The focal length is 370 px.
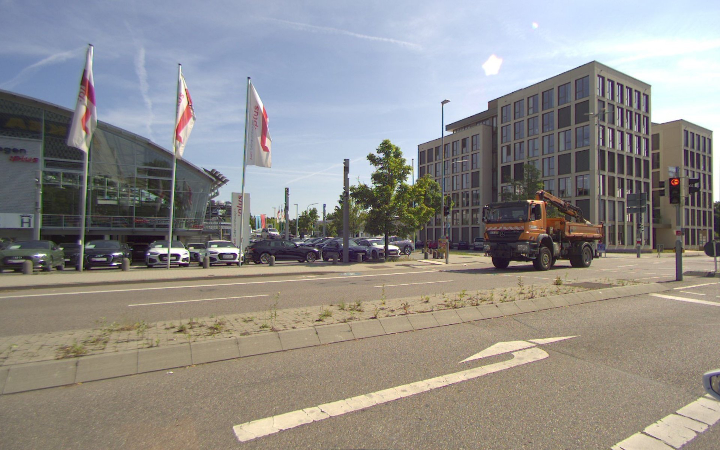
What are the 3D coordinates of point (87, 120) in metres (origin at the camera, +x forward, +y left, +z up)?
(14.58, 10.87, 4.07)

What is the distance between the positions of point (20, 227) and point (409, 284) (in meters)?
31.7

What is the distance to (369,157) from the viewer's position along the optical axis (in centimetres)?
2079

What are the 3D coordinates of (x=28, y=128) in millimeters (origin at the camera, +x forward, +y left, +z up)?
(35902, 32540, 9304)

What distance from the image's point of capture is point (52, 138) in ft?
125

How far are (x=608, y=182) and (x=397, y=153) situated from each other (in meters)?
48.4

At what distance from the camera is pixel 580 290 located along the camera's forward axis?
8.01 metres

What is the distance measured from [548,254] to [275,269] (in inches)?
477

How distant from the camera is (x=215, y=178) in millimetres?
35402

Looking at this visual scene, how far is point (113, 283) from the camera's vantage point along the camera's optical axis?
36.9ft

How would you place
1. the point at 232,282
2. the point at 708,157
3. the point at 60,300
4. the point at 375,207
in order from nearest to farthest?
1. the point at 60,300
2. the point at 232,282
3. the point at 375,207
4. the point at 708,157

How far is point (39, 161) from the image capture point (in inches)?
1103

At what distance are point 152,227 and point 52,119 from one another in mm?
11846

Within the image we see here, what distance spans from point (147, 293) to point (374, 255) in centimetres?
1440

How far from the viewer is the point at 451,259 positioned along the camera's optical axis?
21609 millimetres

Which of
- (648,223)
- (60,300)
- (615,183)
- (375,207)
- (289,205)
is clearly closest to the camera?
(60,300)

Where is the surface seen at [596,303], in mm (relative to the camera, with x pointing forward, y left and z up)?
(7424, -4697, -1455)

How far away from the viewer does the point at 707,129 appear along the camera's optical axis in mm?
75031

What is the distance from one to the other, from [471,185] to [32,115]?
64812 millimetres

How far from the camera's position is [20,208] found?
27.4 metres

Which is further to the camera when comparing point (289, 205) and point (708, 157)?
point (708, 157)

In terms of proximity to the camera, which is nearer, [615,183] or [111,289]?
[111,289]
